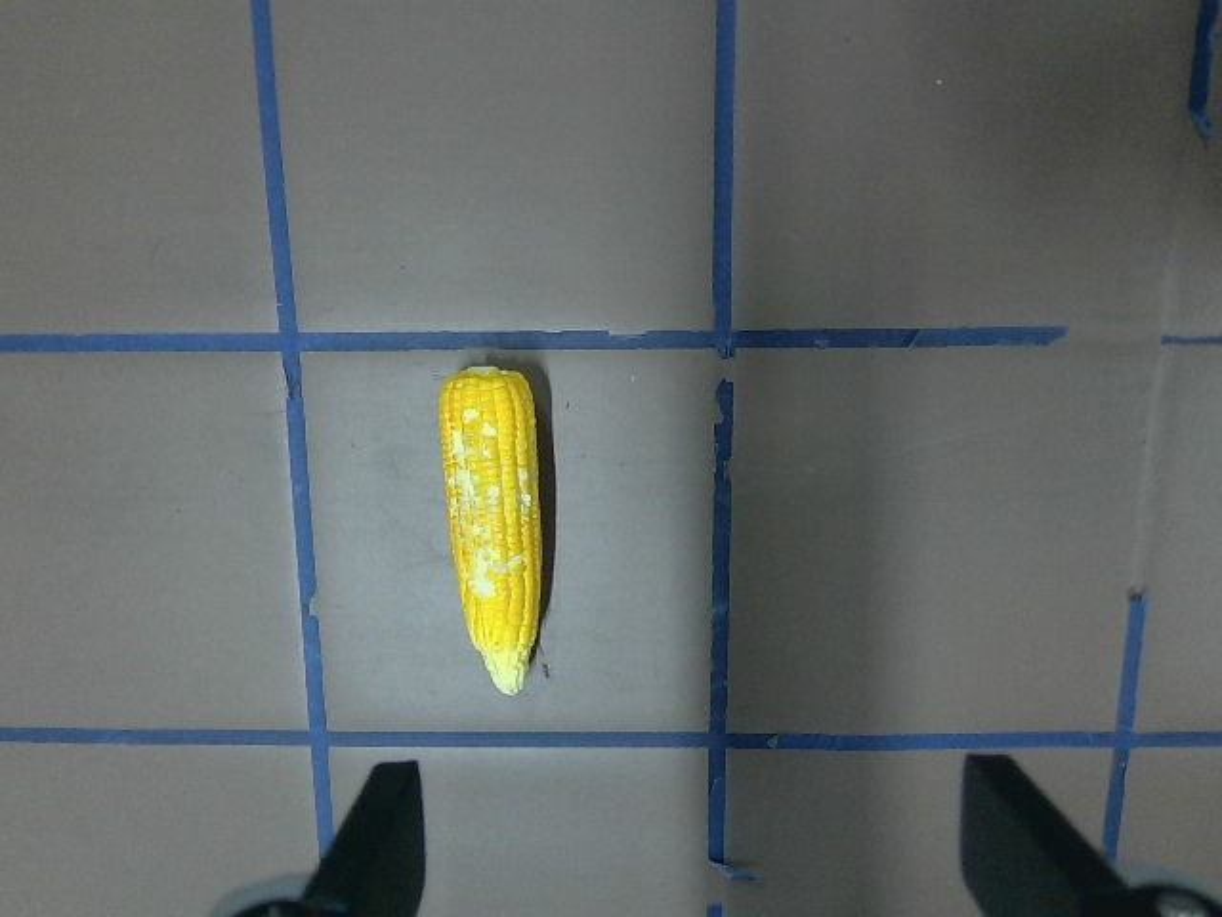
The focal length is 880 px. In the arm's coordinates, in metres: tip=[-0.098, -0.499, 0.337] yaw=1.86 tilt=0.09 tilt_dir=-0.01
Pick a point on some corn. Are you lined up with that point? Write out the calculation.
Corn: at (485, 405)
Going straight down, the gripper lands at: (654, 447)
Error right in the image ≈ -0.087 m
Error up in the image ≈ 0.031 m
Image right, in the arm's axes = (cos(yaw), sin(yaw)) = (cos(1.86), sin(1.86)) = (-0.285, 0.958)
Image up, in the arm's axes = (-sin(yaw), cos(yaw)) = (-0.958, -0.285)
Move = error right * image right + error up * image up = -0.087 * (-0.285, 0.958) + 0.031 * (-0.958, -0.285) = (-0.005, -0.092) m
Goal = tip + move = (-0.098, -0.499) + (-0.005, -0.092) = (-0.103, -0.591) m
Length of the move = sqrt((-0.005)^2 + (-0.092)^2) = 0.092 m
Lined up (within 0.02 m)? 0.092 >= 0.02, so no
